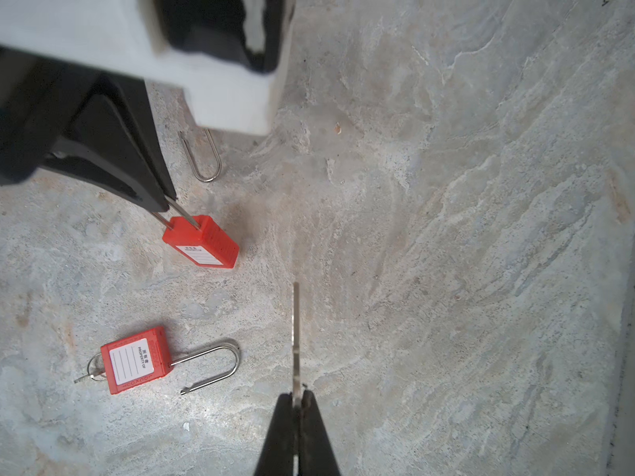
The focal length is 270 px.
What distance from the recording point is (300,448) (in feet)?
0.21

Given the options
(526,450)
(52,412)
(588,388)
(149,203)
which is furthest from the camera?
(588,388)

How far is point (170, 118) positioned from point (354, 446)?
0.35 m

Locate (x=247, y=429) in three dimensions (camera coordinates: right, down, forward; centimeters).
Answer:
(-6.4, 16.2, 22.5)

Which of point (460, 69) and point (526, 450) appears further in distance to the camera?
point (460, 69)

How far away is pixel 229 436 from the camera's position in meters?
0.22

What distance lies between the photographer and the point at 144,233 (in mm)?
239

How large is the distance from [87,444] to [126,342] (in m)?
0.09

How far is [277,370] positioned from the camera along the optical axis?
0.24m

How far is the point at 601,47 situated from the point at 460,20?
0.17 metres

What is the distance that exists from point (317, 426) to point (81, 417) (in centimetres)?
26.3

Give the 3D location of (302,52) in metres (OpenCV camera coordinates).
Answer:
(-0.019, -0.187, 0.302)

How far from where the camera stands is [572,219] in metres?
0.32

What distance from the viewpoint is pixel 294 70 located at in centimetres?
29.7

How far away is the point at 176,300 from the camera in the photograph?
9.19 inches

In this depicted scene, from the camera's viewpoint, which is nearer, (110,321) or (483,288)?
(110,321)

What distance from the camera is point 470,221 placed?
0.30 meters
